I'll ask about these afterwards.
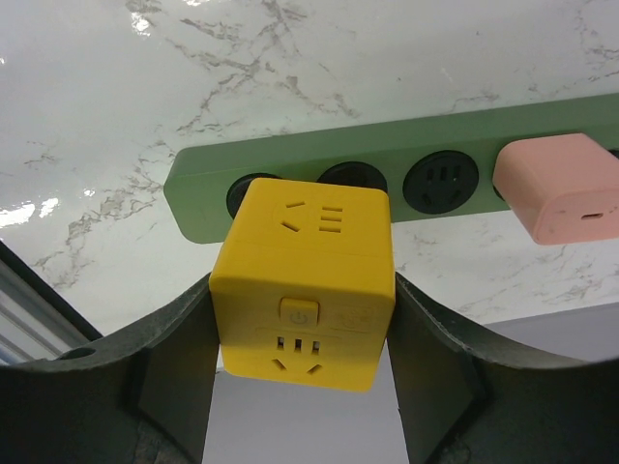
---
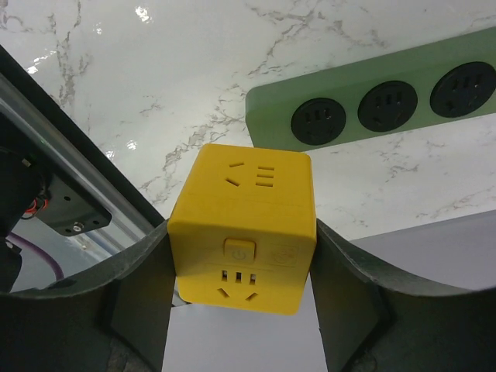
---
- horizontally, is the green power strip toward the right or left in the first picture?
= left
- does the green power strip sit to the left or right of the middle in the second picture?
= right
